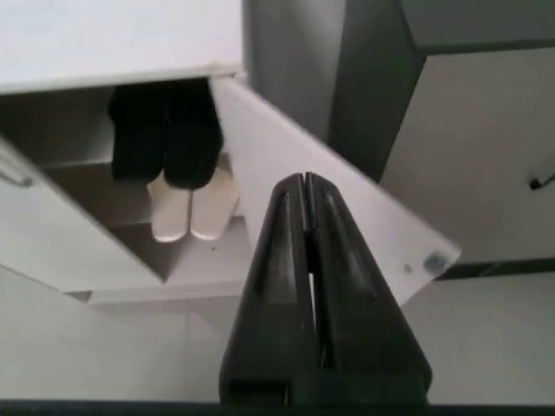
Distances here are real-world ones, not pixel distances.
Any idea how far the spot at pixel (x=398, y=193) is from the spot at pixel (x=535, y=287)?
Straight-line distance, the spot at pixel (x=398, y=193) to the spot at pixel (x=535, y=287): 834 millimetres.
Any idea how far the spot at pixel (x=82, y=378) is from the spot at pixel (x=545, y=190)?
Straight-line distance, the spot at pixel (x=82, y=378) to the spot at pixel (x=545, y=190): 1219 millimetres.
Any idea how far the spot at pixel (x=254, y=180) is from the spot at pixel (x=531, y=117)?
Straight-line distance, the spot at pixel (x=254, y=180) to the spot at pixel (x=531, y=117): 351 millimetres.
